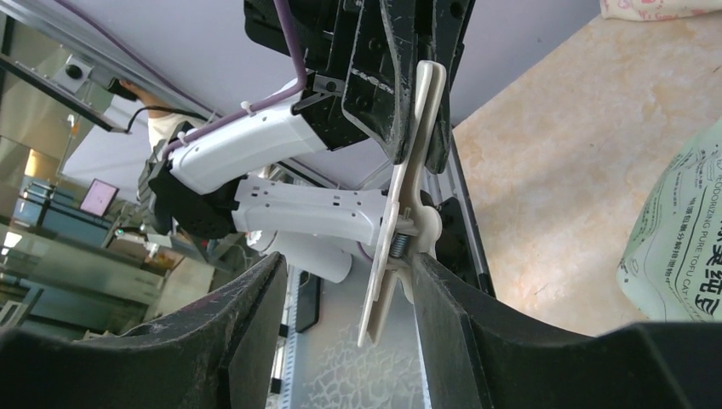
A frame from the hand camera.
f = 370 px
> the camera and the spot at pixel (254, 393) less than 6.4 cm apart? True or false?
False
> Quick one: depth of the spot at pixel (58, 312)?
Approximately 428.0 cm
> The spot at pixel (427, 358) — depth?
Approximately 11.7 cm
